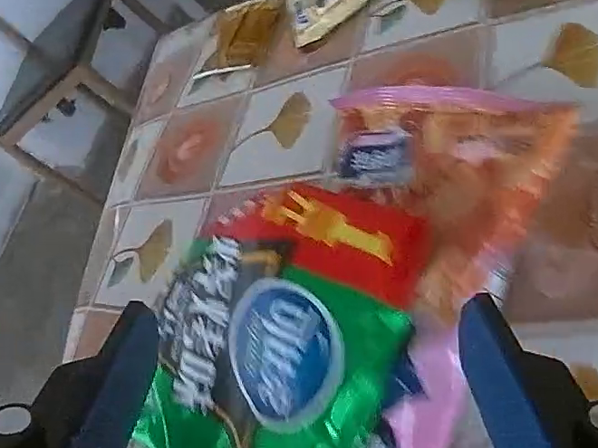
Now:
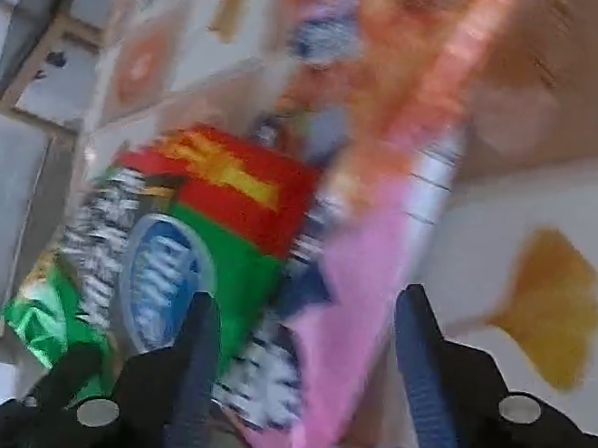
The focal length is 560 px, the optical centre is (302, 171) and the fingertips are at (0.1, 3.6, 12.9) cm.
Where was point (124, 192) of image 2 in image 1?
[224, 262]
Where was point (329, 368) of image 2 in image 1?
out of view
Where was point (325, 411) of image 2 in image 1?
out of view
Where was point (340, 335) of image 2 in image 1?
[427, 427]
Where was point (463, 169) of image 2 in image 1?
[514, 308]
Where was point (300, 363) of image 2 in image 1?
out of view
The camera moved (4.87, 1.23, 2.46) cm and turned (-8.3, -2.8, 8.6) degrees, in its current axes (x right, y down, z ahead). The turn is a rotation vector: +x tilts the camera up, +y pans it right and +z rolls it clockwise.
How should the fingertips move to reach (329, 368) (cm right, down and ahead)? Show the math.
Match in image 1: out of view, so can't triangulate
Depth by eye ≈ 16.8 cm
Right of the camera ≈ 0.9 cm
Down from the camera ≈ 6.2 cm
Offset = (right, down, depth) - fingertips = (0.9, 6.2, 16.8) - (0.1, 3.6, 12.9) = (0.8, 2.6, 3.9) cm
Is that point where the fingertips would close? no
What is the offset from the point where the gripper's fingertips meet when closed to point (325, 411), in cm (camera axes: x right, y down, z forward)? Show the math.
Match in image 1: out of view, so can't triangulate
Depth by eye ≈ 16.6 cm
Right of the camera ≈ 0.7 cm
Down from the camera ≈ 7.6 cm
Offset = (right, down, depth) - fingertips = (0.7, 7.6, 16.6) - (0.1, 3.6, 12.9) = (0.6, 4.0, 3.7) cm
Is that point where the fingertips would close? no
